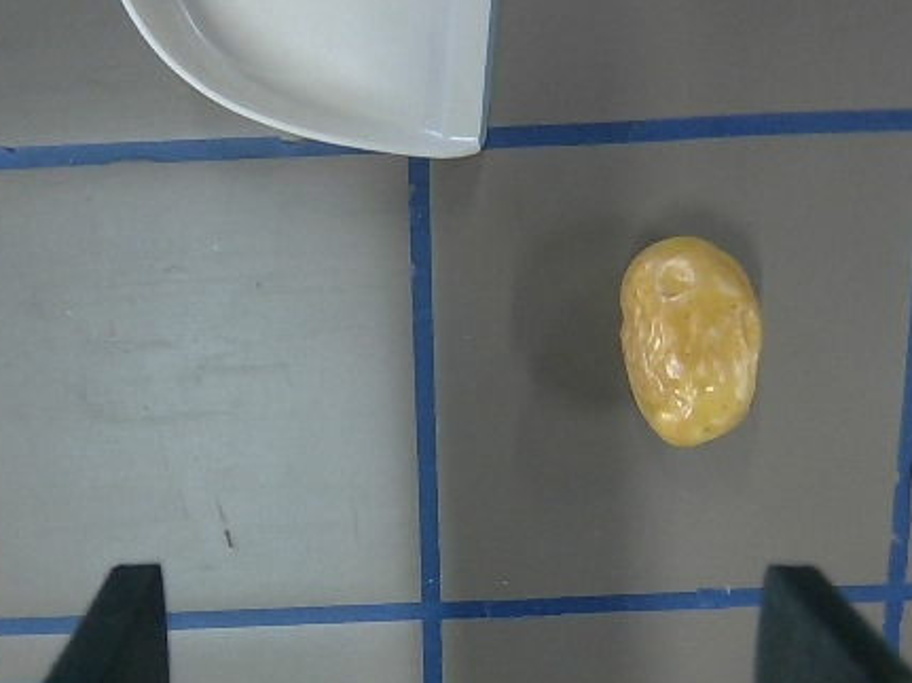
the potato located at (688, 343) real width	6.1 cm.
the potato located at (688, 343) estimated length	9.3 cm.
